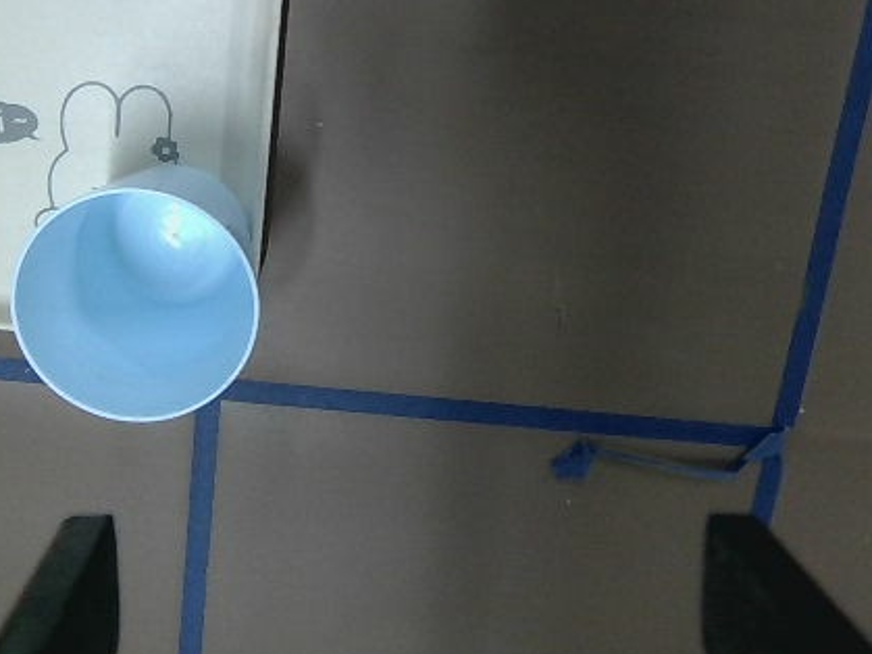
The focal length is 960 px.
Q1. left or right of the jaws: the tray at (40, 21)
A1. Left

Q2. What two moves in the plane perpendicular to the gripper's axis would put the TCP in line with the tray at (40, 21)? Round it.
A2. Left by 13 cm; up by 10 cm

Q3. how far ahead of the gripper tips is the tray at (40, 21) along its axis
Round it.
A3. 21 cm

